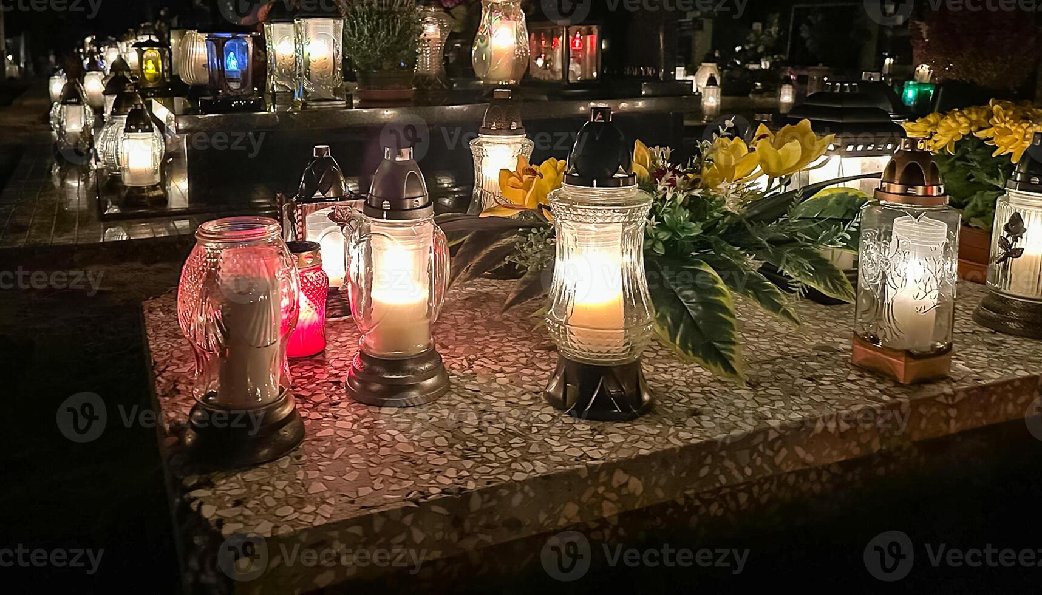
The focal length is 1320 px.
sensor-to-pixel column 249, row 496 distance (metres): 0.93
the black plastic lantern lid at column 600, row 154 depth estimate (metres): 1.01
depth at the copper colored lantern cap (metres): 1.08
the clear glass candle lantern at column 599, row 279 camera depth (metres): 1.04
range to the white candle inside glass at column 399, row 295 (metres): 1.07
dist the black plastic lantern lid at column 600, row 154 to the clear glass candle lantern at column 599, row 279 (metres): 0.10
